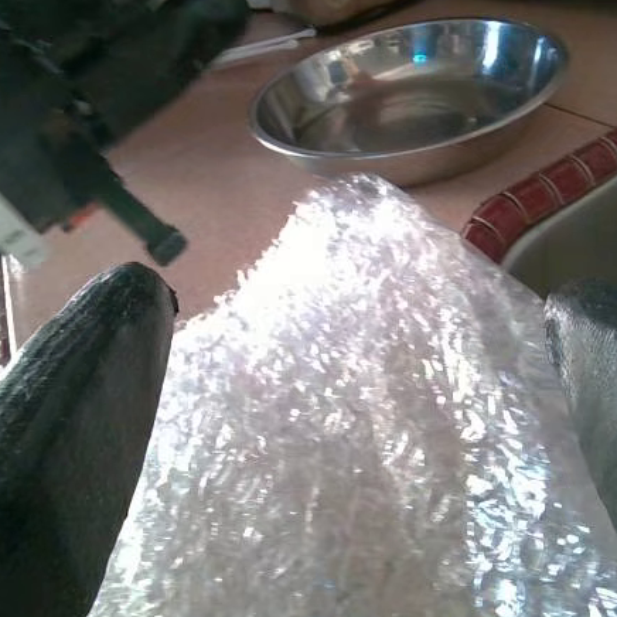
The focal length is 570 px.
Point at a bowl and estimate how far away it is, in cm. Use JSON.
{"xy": [422, 101], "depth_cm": 33.7}
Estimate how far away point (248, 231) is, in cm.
28.3
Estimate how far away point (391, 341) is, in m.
0.164
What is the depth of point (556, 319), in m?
0.092
